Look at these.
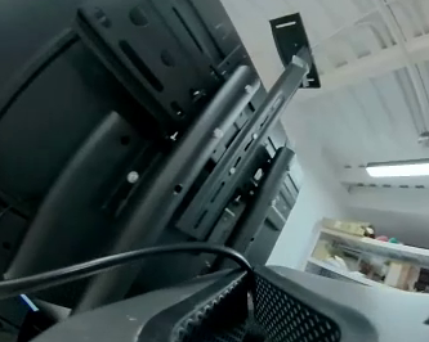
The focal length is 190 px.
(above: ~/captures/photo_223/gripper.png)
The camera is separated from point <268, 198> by four hundred six millimetres.
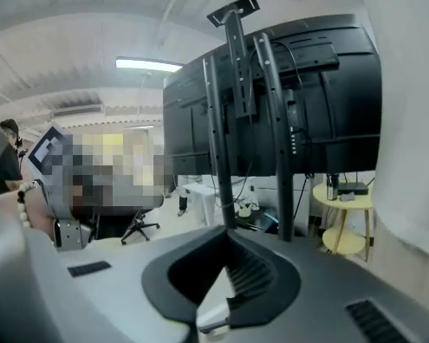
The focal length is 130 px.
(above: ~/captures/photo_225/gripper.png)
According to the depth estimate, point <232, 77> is four hundred twelve millimetres from the camera.
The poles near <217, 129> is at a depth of four hundred thirty-eight millimetres.
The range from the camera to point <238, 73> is three hundred ninety-seven millimetres.
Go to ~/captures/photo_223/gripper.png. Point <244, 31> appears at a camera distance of one thousand seven hundred seventy-nine millimetres.
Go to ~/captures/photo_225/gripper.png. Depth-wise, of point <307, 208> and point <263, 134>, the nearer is point <263, 134>.
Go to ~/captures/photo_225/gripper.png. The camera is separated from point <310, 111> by three hundred sixty-two millimetres.
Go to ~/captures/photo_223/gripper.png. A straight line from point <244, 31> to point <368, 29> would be one thousand two hundred thirty-five millimetres long.
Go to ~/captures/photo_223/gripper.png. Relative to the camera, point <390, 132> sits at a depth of one thousand five hundred eighty-seven millimetres.
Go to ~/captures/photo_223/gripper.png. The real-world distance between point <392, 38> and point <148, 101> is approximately one thousand eight hundred nine millimetres.
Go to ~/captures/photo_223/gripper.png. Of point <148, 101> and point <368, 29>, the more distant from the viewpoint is point <368, 29>.
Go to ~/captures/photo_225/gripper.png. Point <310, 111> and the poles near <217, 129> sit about three hundred forty-one millimetres from each other.
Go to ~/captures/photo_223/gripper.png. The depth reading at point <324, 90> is one thousand six hundred fifty-four millimetres.
